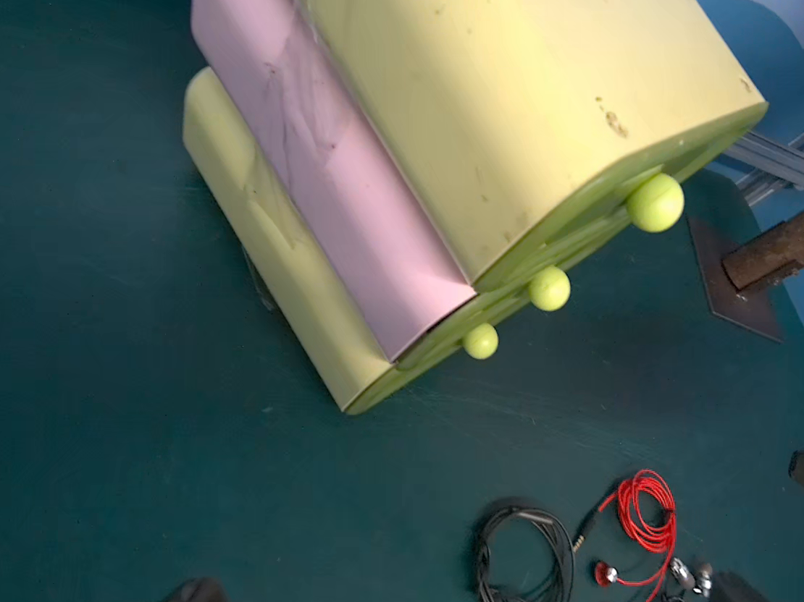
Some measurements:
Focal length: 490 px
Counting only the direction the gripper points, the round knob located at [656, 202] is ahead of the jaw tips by 14 centimetres.
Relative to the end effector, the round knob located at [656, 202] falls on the right.
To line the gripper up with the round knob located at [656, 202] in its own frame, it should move 8 centimetres to the right and 3 centimetres up.
